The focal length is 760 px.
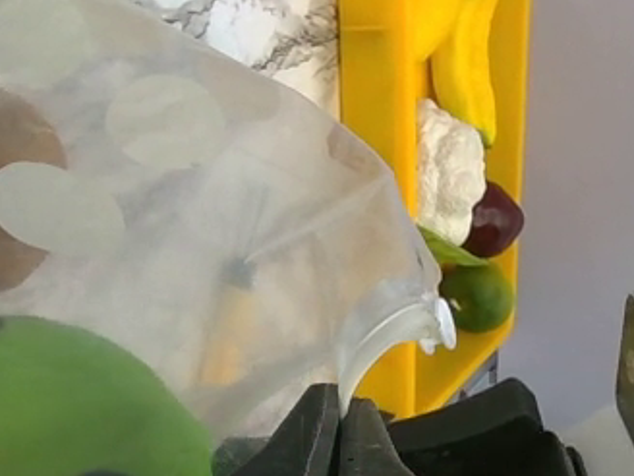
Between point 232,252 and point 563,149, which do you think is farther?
point 563,149

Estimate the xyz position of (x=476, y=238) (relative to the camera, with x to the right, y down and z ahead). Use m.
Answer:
(0.144, 0.001, 0.681)

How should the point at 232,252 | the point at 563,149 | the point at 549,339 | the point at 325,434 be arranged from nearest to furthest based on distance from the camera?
the point at 325,434
the point at 232,252
the point at 563,149
the point at 549,339

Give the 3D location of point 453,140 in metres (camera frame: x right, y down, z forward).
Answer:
(0.100, -0.070, 0.556)

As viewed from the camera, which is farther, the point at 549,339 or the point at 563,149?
the point at 549,339

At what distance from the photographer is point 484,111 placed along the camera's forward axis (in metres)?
0.676

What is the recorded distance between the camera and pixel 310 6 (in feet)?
1.687

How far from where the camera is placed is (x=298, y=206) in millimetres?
188

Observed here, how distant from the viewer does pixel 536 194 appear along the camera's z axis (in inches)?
32.37

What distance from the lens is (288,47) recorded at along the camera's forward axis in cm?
50.0

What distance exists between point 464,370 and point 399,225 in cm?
52.5

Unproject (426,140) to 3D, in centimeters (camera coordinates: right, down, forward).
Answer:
(7.8, -6.9, 54.6)

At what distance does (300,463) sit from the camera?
100mm

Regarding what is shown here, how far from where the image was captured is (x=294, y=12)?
0.502 metres

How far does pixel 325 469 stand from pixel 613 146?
0.741 m

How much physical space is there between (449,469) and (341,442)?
0.118m

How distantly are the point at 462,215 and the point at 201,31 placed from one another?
242 mm

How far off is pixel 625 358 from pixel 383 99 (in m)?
0.346

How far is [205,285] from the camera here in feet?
0.558

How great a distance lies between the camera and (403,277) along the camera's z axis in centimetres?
17.0

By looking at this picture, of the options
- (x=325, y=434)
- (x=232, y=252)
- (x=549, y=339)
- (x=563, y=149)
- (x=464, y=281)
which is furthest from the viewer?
(x=549, y=339)

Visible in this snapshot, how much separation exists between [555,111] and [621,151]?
0.079 metres
